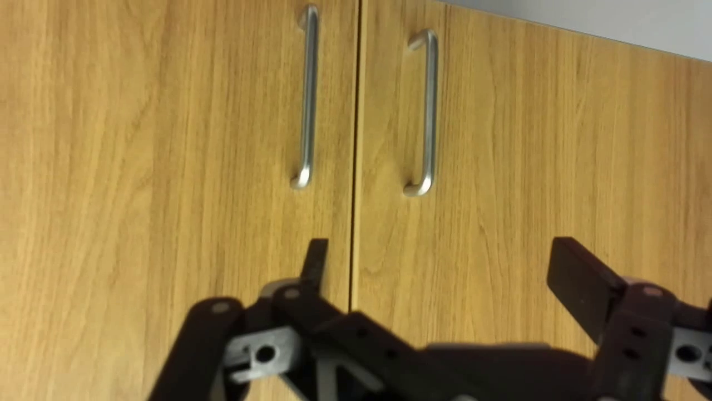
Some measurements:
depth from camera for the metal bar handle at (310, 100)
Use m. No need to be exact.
0.23 meters
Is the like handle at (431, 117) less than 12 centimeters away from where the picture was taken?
no
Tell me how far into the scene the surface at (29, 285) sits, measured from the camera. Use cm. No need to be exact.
21 centimeters
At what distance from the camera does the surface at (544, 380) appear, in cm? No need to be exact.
9 centimeters
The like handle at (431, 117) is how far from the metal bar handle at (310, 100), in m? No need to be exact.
0.08 meters
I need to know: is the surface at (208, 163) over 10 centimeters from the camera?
yes
